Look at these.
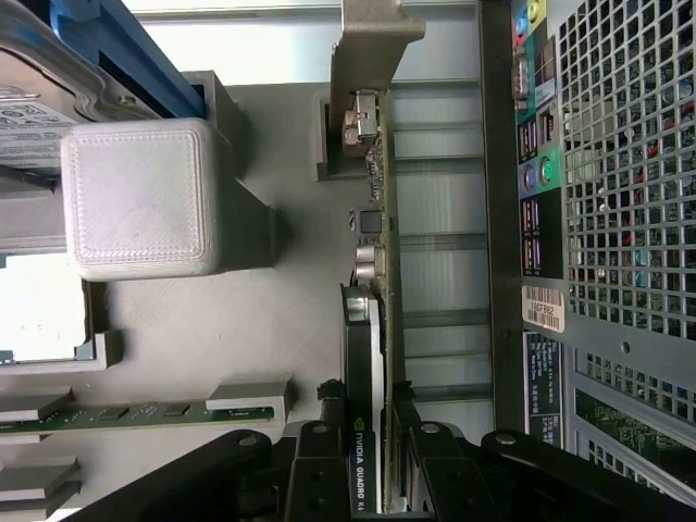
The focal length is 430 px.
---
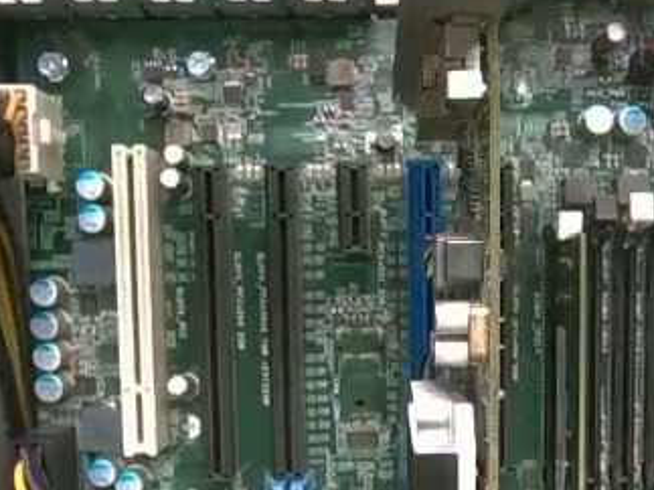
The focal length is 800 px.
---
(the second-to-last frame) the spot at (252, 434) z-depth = 0.102 m
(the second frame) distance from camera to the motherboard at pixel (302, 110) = 0.240 m
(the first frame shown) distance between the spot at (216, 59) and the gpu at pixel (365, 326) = 0.166 m
